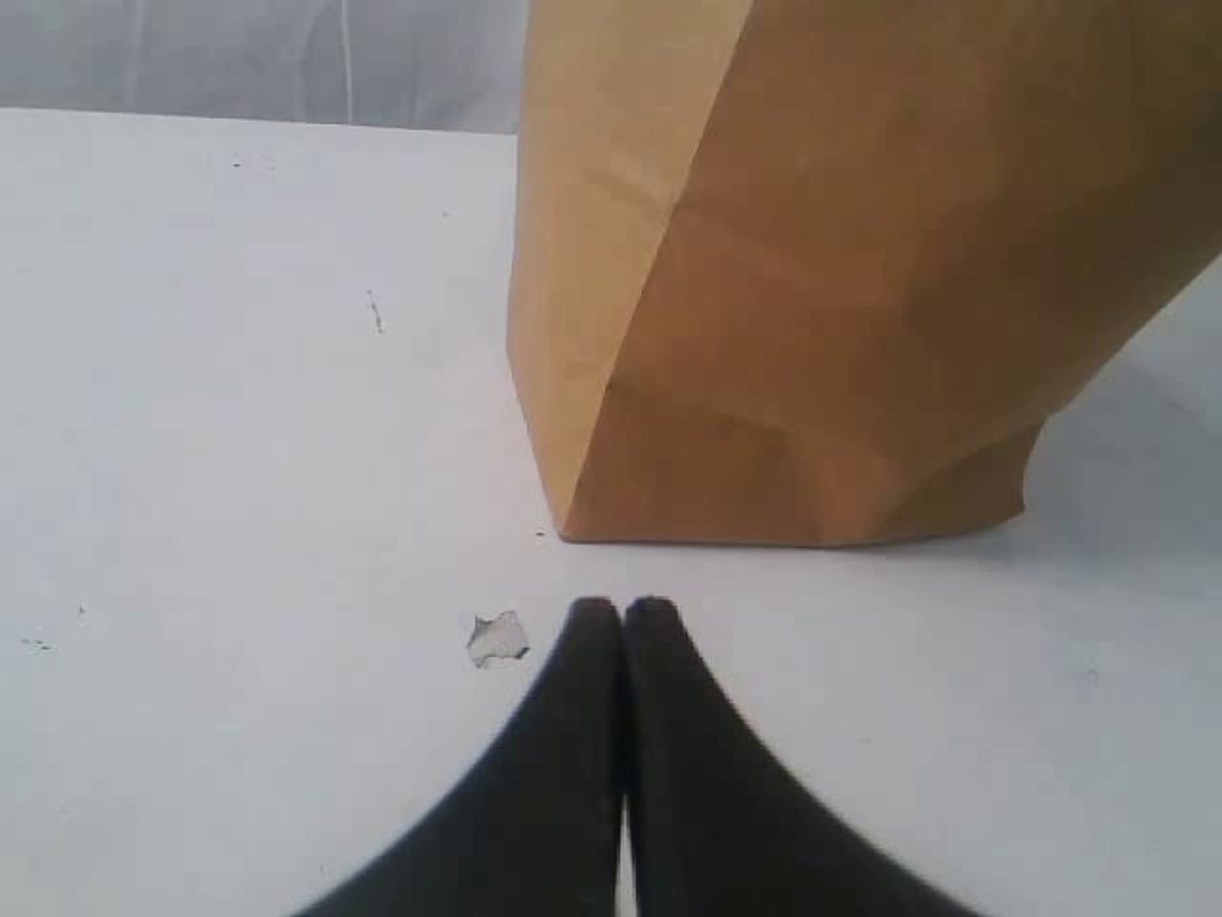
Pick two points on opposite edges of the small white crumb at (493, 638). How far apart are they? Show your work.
Physical size ≈ 1.9 cm
Edge pixels: (467, 645), (523, 632)
Size in pixels = √((523 − 467)² + (645 − 632)²) = 57 px
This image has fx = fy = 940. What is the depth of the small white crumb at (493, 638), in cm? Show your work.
Distance = focal length × physical size ÷ size in pixels = 940 × 1.9 ÷ 57 = 31.3 cm
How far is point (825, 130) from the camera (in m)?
0.236
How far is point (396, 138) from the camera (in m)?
0.666
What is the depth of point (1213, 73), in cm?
23.5
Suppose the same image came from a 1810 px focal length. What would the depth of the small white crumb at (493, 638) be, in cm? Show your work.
Distance = focal length × physical size ÷ size in pixels = 1810 × 1.9 ÷ 57 = 60.3 cm
